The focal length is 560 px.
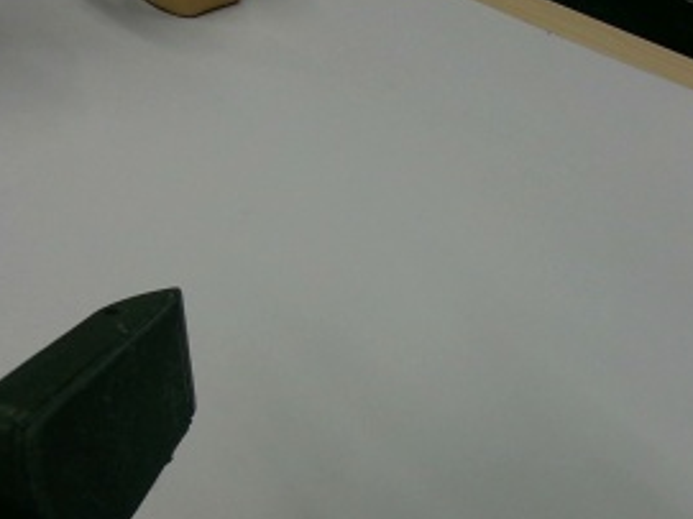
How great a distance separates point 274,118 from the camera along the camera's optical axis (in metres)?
0.313

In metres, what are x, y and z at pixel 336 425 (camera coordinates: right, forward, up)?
(-0.003, 0.188, -0.056)

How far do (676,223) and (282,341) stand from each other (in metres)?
0.195

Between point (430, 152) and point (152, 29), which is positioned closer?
point (430, 152)

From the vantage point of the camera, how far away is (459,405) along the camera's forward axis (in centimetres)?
19.1

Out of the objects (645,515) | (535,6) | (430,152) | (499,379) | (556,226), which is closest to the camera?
(645,515)

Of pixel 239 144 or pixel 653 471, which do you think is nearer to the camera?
pixel 653 471

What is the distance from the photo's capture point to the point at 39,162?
285mm

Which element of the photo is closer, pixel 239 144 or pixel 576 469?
pixel 576 469

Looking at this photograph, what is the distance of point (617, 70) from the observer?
0.357m

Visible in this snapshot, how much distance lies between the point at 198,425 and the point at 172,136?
0.549 feet

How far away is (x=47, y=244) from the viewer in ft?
0.810

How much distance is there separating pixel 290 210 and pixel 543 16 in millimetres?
326

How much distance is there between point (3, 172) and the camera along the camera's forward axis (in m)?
0.279

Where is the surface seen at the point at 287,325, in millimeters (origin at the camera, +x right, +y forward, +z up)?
(-22, 216, -26)

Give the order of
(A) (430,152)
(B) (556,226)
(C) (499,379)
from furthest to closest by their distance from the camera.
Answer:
1. (A) (430,152)
2. (B) (556,226)
3. (C) (499,379)

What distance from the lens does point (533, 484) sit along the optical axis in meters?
0.171

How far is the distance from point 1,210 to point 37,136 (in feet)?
0.181

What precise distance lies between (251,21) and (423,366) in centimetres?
29.2

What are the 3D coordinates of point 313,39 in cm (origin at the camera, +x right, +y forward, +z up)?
(-2.1, 37.8, 14.6)

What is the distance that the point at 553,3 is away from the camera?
47.5 centimetres

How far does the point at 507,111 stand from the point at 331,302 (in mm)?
175

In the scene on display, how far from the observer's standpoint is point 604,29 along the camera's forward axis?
17.42 inches
